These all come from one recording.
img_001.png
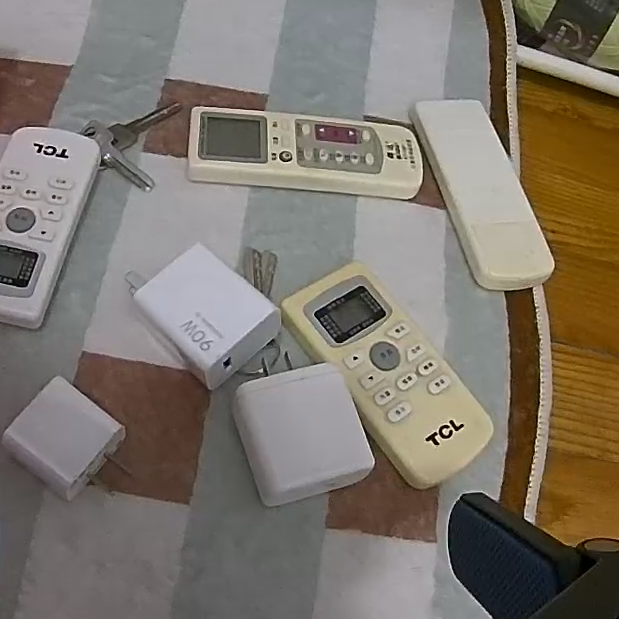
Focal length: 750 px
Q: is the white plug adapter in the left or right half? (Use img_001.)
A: left
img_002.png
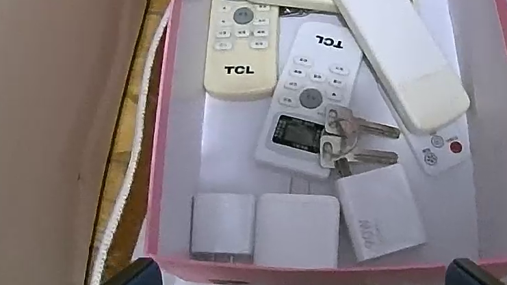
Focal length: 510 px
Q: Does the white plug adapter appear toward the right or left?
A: right
